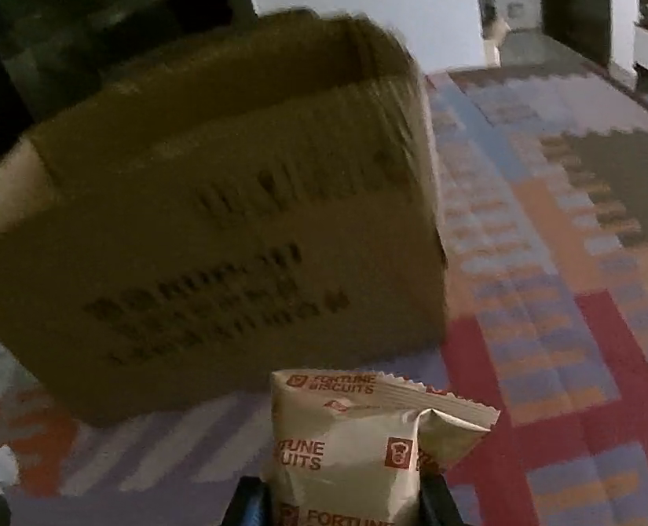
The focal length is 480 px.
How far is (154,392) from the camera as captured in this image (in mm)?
255

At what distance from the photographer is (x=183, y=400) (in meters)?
0.263

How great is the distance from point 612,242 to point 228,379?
10.26 inches

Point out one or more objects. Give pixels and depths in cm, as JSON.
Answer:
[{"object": "box", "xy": [217, 242], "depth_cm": 19.4}]

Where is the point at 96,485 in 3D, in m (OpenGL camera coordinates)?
(-0.136, -0.124, -0.240)

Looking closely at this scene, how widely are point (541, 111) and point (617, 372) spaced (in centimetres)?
32.5

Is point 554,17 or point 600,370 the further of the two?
point 554,17

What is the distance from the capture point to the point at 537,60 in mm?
2549

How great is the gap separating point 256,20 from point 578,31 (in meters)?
2.843

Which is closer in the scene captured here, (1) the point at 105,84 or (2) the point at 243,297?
(2) the point at 243,297

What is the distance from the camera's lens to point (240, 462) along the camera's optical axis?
0.762 ft

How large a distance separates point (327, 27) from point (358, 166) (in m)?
0.146

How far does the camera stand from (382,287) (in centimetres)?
22.1

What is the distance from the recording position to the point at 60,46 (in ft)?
4.144

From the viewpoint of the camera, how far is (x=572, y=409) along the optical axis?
20.9 cm

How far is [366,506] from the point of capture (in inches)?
3.79

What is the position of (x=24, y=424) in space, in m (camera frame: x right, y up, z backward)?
(-0.223, -0.107, -0.294)

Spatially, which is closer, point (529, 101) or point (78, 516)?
point (78, 516)
